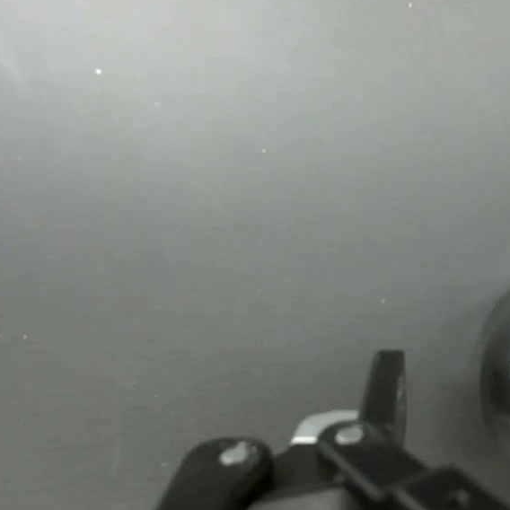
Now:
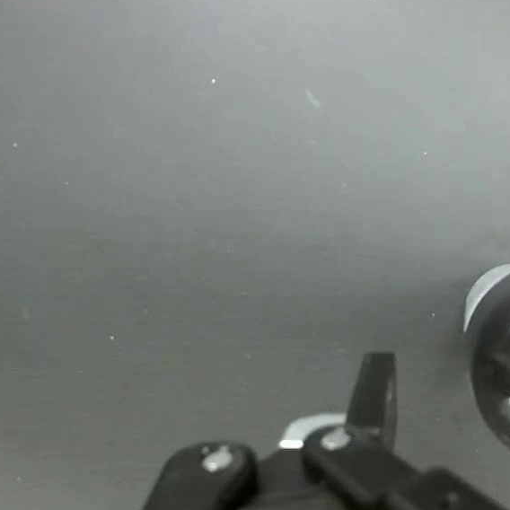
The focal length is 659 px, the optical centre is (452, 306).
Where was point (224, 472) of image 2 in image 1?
on the gripper
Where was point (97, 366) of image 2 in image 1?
out of view
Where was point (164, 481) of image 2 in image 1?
on the gripper
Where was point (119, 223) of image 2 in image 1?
out of view
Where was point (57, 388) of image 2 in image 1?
out of view
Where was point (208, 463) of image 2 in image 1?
on the gripper
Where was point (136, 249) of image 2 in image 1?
out of view
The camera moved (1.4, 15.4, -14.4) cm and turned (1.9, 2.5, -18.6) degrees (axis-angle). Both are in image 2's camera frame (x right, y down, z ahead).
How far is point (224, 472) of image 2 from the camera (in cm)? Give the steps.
Match in image 1: it moves with the camera, so can't triangulate
Depth by eye ≈ 10.3 cm
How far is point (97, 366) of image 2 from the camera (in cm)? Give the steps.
Match in image 1: out of view, so can't triangulate
Depth by eye ≈ 35.8 cm
